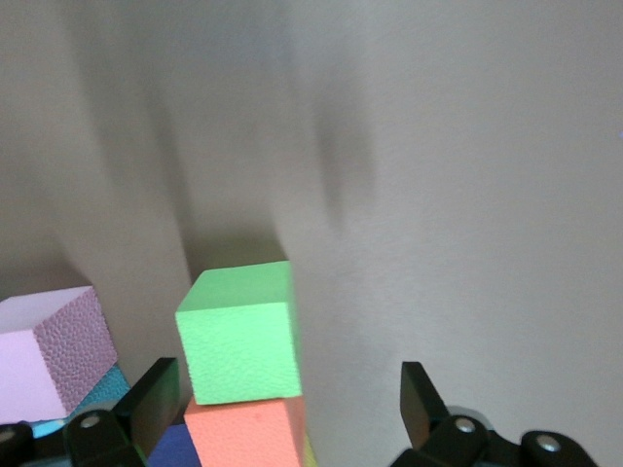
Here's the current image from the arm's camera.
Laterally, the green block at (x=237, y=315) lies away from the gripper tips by 1 inch left.
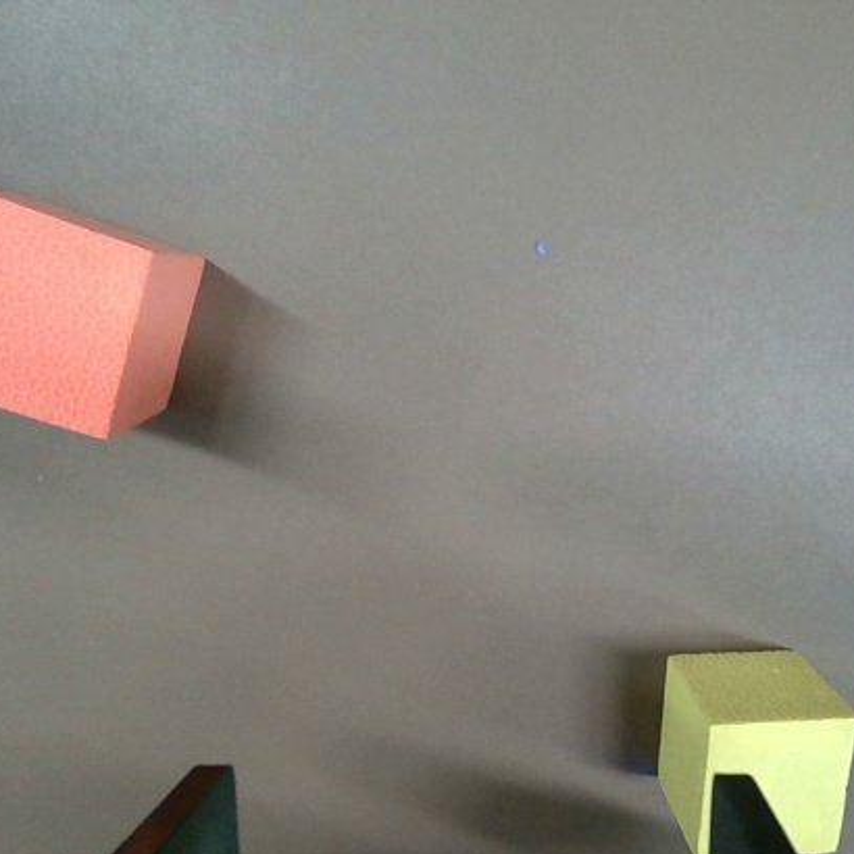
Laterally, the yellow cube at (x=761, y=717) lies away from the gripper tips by 4 inches right.
